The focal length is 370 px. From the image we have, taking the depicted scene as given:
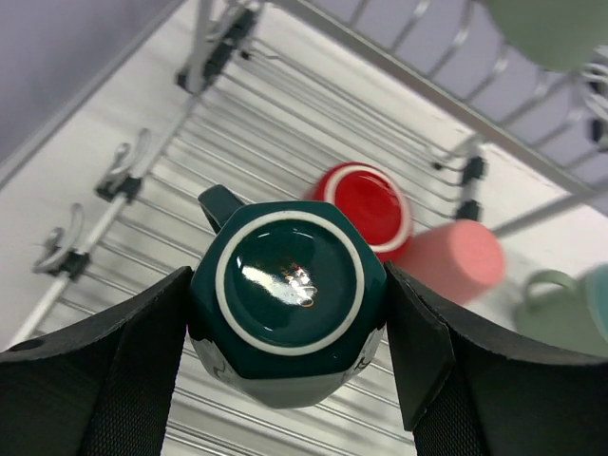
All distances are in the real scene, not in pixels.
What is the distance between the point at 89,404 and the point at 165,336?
1.65 inches

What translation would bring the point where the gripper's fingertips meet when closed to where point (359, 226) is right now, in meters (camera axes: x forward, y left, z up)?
(0.115, -0.043, 0.027)

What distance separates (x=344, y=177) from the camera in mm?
276

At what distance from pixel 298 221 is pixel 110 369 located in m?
0.068

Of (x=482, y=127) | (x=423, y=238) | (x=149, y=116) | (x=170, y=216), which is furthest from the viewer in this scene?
(x=149, y=116)

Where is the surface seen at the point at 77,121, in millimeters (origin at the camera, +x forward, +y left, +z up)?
(353, 224, 106)

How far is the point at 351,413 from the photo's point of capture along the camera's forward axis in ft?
1.123

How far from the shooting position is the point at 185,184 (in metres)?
0.369

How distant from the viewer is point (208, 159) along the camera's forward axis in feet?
1.279

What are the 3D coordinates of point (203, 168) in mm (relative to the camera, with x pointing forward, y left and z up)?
(383, 110, 64)

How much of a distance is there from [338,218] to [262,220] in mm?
26

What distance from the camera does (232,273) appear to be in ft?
0.393

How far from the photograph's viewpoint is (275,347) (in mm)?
111

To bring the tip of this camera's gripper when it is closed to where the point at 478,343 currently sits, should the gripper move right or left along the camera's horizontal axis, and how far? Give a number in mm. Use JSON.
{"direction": "right", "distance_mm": 40}

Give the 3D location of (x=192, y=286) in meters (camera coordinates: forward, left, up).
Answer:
(0.123, 0.039, -0.018)

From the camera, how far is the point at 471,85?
0.735ft

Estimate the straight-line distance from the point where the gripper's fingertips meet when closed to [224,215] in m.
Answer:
0.044

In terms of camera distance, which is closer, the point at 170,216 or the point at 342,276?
the point at 342,276

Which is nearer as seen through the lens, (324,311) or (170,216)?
(324,311)

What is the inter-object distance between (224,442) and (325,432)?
8.9 cm

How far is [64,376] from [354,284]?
81mm

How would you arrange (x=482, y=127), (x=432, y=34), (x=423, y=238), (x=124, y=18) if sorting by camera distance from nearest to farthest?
(x=432, y=34)
(x=482, y=127)
(x=423, y=238)
(x=124, y=18)

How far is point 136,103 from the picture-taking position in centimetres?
38.3

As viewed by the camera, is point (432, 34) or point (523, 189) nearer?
point (432, 34)

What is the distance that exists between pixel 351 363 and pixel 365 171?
0.190 meters

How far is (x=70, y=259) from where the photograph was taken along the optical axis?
24.3 centimetres

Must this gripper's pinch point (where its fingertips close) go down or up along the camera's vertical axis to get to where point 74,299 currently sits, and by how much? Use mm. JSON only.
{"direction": "down", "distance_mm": 31}
